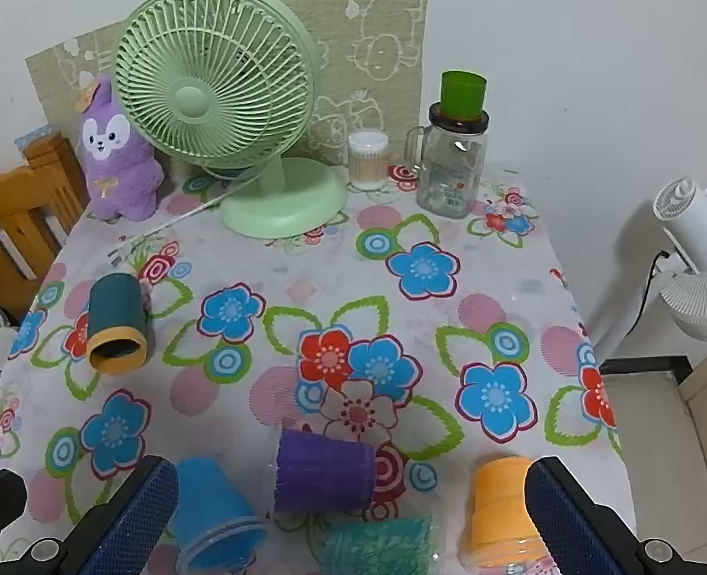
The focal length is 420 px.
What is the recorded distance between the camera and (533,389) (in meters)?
0.371

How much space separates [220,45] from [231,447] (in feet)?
1.144

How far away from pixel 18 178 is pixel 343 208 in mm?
577

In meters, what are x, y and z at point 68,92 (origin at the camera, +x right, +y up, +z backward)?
(-0.442, 0.324, -0.498)

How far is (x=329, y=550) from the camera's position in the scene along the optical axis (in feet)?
0.782

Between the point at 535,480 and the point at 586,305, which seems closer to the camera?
the point at 535,480

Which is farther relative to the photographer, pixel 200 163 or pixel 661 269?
pixel 661 269

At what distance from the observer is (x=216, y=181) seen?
0.623m

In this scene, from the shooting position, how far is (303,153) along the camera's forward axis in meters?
0.628

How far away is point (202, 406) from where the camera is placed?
36.7cm

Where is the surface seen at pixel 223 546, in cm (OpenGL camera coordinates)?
(-10.3, -20.0, -27.2)

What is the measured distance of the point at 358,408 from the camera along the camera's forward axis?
1.192ft

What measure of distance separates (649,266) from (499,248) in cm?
57.8

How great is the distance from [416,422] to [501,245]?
0.266 meters

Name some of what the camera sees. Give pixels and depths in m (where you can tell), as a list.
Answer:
- glass jar (452, 154)
- purple plush (112, 154): 0.497 m
- bench (0, 218): 0.599 m
- green fan (218, 106): 0.346 m

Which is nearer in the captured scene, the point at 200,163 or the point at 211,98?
the point at 211,98

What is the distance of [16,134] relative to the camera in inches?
20.68

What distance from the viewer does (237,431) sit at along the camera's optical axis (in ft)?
1.148
